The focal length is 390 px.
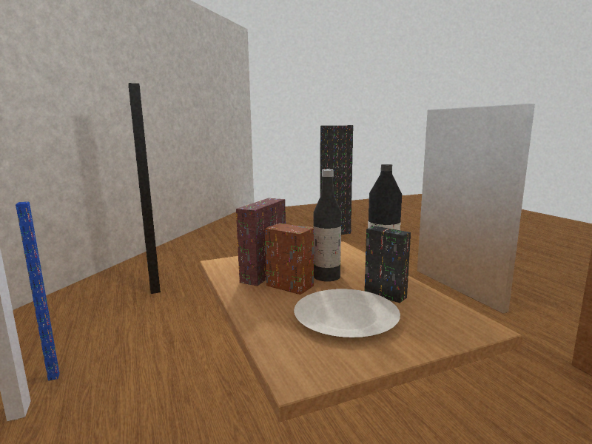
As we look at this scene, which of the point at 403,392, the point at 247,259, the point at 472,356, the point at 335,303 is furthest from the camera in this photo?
the point at 403,392

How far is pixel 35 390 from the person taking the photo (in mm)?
1814

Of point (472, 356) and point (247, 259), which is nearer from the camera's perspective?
point (472, 356)

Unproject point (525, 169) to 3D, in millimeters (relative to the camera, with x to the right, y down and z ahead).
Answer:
(1335, -307, 2285)

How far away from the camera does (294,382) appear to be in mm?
654

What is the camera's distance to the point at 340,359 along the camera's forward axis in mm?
719

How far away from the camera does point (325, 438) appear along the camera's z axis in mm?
1514

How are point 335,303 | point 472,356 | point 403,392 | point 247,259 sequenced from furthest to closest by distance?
point 403,392
point 247,259
point 335,303
point 472,356

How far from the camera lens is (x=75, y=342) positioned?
7.250ft

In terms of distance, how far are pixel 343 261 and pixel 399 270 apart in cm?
32.4

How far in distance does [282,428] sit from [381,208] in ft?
3.424

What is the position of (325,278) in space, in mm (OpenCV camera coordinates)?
(80, 155, 1076)

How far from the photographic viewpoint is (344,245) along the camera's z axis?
140.1 centimetres

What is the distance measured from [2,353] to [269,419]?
43.11 inches

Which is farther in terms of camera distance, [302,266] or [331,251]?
[331,251]

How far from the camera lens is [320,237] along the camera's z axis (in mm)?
1055

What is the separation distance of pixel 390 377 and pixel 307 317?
0.756 feet

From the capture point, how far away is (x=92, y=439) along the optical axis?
1525mm

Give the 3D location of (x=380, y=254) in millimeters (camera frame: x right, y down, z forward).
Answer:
(205, 78, 951)

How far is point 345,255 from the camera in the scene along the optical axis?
4.232 ft

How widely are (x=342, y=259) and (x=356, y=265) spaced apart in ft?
0.215

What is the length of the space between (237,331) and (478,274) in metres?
2.258
